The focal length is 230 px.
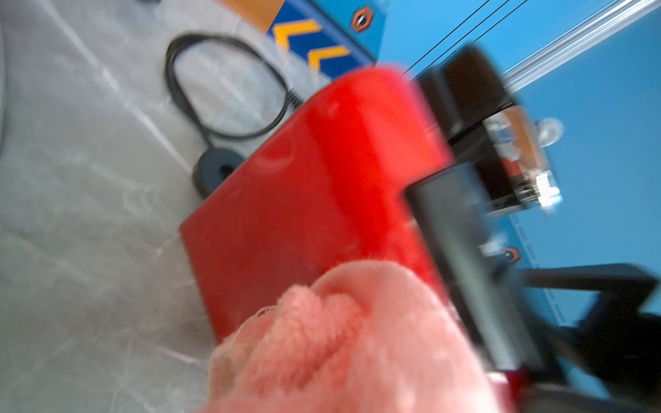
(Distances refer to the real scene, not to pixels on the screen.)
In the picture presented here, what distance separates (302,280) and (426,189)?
7.7cm

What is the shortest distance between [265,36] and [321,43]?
0.404ft

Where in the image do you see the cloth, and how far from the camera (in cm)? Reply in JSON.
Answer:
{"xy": [340, 340], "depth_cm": 5.6}

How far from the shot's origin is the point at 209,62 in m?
0.293

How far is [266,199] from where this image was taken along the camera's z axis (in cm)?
13.4

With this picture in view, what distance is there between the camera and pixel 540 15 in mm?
505

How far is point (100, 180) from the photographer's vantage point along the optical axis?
0.582ft

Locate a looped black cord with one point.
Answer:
[225, 82]

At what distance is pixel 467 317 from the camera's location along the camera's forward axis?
88 millimetres

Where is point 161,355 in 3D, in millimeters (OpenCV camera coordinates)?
(-116, 103, 166)

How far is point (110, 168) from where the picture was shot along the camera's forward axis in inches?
7.26

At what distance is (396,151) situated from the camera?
10.1 cm

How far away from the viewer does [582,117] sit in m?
0.545

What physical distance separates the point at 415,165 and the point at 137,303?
0.204 metres

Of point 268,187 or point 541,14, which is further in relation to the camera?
point 541,14

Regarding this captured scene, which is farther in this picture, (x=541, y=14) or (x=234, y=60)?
(x=541, y=14)

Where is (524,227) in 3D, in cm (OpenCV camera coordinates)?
(52.0, 5.9, 59.6)

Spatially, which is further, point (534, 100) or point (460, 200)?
point (534, 100)

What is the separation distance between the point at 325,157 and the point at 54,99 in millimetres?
223
